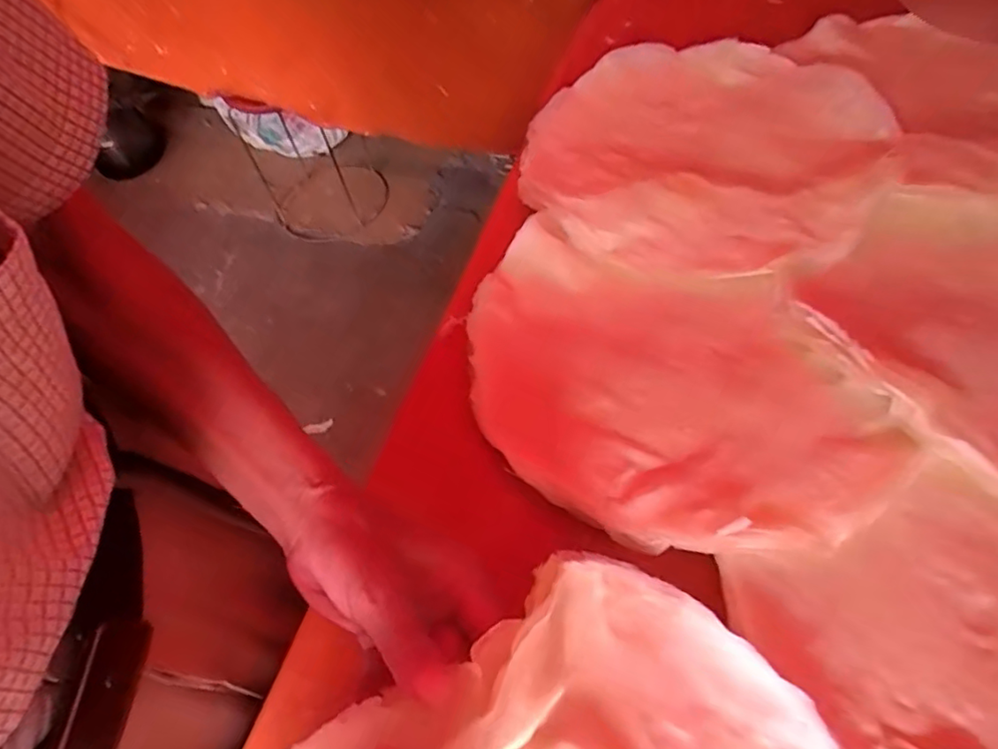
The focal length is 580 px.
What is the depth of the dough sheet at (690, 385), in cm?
45.4
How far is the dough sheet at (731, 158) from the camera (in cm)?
59.7
